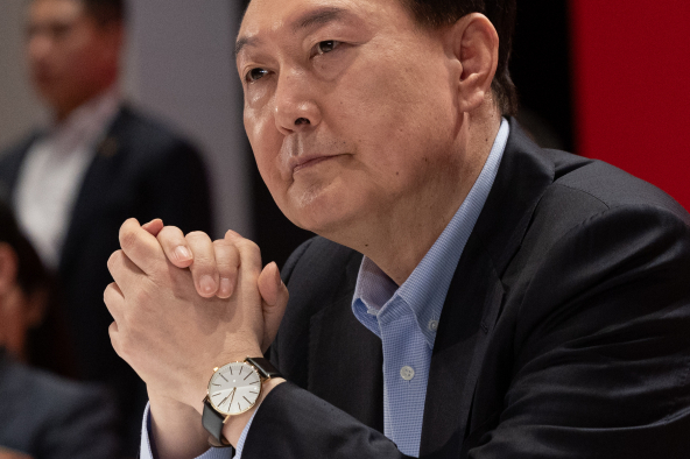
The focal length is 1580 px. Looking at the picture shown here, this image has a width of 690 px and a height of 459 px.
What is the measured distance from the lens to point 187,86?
4.84m

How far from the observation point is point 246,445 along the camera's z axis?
56.9 inches

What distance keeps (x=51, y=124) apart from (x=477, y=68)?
298cm

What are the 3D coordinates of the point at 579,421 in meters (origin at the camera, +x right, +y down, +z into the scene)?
(0.20, 0.16, 1.37)

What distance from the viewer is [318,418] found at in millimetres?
1426

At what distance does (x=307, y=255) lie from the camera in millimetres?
1842

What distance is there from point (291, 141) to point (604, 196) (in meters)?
0.30

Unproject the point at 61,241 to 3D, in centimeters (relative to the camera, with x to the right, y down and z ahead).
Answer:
(-75, 3, 418)

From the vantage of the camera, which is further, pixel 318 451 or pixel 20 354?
pixel 20 354

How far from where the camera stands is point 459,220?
1.59m

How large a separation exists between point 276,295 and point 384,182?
0.16m

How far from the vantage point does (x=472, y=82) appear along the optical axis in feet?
5.23

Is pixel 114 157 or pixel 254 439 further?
pixel 114 157

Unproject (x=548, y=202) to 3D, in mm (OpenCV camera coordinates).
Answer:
(194, -27, 1546)

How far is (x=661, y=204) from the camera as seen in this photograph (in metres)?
1.48

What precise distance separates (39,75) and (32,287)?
1.17 m

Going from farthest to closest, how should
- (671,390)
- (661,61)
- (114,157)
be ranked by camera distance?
(114,157), (661,61), (671,390)

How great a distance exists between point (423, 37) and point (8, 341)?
196cm

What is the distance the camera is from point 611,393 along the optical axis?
4.51ft

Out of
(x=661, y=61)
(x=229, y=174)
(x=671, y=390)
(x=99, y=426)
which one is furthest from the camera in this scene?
(x=229, y=174)

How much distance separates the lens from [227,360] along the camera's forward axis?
4.97ft

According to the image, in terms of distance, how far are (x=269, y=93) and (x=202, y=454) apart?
366mm

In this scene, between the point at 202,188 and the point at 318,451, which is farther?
the point at 202,188
